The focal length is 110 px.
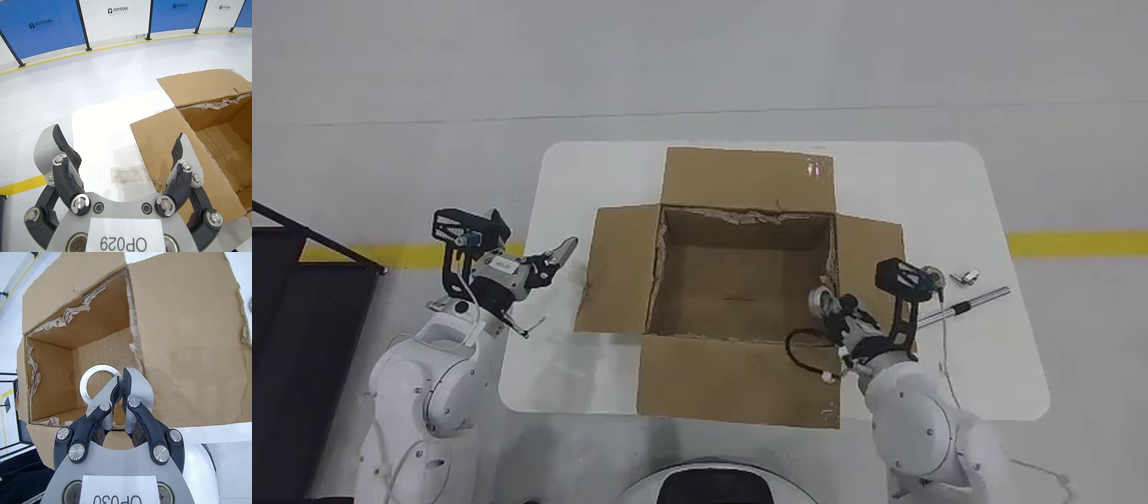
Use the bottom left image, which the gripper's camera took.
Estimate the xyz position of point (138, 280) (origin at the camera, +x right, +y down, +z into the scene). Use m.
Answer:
(0.018, -0.142, 0.154)

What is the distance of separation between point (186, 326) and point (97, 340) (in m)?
0.286

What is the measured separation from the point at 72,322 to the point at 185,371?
25.8cm

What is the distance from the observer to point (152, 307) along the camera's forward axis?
150 millimetres

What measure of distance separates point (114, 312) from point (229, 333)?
0.213 meters

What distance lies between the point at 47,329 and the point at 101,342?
0.143 m

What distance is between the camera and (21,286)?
6.454 ft

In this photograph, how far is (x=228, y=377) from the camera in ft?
0.408

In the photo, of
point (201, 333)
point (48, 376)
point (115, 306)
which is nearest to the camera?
point (201, 333)

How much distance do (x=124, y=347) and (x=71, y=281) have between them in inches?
7.23

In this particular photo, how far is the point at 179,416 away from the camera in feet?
0.487

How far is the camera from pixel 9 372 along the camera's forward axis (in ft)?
6.668

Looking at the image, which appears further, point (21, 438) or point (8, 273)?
point (8, 273)

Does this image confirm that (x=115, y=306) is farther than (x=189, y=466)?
No

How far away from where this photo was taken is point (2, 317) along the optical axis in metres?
2.341

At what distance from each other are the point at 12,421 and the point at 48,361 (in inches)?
93.98

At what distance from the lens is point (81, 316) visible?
24.1cm

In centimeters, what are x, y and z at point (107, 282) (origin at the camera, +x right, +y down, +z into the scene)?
(-3.2, -15.7, 17.5)

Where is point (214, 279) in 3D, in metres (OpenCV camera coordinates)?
(0.107, -0.119, 0.120)

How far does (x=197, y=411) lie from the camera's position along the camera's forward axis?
5.51 inches

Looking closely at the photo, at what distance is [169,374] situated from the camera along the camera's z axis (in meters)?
0.148

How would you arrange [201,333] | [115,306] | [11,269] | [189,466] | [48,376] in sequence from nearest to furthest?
1. [201,333]
2. [115,306]
3. [48,376]
4. [189,466]
5. [11,269]

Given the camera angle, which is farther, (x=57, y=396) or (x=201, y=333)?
(x=57, y=396)
